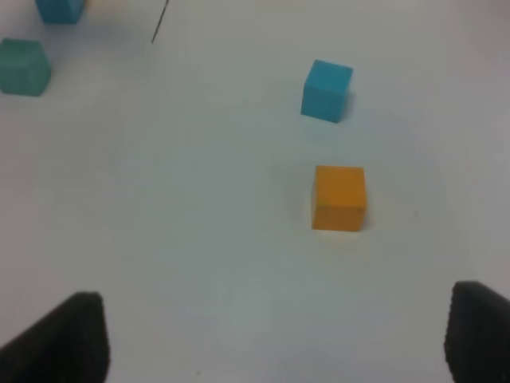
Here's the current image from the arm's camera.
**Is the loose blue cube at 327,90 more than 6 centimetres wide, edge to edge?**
no

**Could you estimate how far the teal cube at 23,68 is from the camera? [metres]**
0.482 metres from the camera.

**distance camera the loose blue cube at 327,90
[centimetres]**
It's 46.8 centimetres away.

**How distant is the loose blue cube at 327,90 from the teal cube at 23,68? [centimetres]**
Close to 29.9 centimetres.

